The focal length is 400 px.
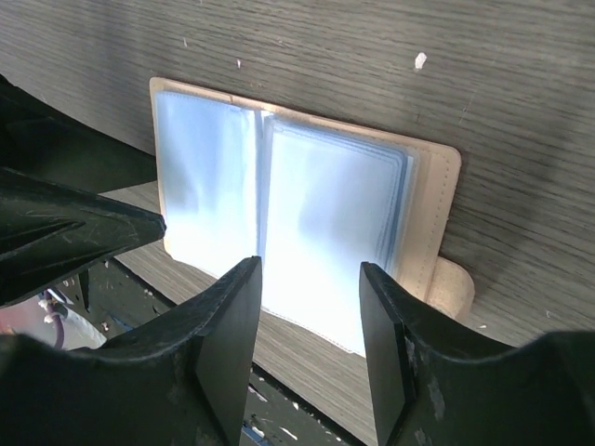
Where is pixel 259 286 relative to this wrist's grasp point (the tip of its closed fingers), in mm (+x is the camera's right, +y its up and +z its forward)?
(-18, -7, 4)

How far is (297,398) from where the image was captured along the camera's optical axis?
0.778 feet

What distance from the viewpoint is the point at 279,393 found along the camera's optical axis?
24.6 cm

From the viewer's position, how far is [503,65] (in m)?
0.112

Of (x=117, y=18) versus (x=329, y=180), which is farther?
(x=117, y=18)

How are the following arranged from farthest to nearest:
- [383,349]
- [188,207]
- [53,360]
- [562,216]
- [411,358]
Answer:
[188,207], [562,216], [383,349], [411,358], [53,360]

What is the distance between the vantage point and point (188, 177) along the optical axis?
216mm

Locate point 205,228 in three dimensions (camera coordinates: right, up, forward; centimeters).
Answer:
(-5.0, -0.3, 22.2)

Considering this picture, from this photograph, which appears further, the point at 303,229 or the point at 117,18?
the point at 117,18

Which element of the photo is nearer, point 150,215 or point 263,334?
point 150,215

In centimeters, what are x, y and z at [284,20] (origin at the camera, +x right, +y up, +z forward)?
(-0.5, 7.6, 15.1)

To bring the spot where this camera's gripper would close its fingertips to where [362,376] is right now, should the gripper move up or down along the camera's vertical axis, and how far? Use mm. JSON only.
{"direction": "down", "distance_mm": 58}

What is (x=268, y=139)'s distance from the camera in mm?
173

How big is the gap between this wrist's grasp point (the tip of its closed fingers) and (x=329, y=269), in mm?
30

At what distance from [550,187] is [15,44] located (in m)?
0.350

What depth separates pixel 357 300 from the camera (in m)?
0.175

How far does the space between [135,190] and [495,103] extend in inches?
8.59

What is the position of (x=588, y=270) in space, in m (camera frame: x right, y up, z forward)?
(0.088, -0.014, 0.117)

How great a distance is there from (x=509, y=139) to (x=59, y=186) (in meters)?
0.173

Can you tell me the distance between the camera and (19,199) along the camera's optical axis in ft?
0.525

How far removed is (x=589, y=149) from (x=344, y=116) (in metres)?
0.079

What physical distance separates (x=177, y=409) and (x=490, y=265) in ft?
0.368

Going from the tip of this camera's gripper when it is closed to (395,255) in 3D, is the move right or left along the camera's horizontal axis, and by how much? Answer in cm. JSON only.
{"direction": "right", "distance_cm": 3.5}

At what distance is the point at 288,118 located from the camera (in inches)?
6.49

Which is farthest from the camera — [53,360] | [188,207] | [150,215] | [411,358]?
[188,207]

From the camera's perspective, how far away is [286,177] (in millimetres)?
174

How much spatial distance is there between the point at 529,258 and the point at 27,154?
0.749 ft
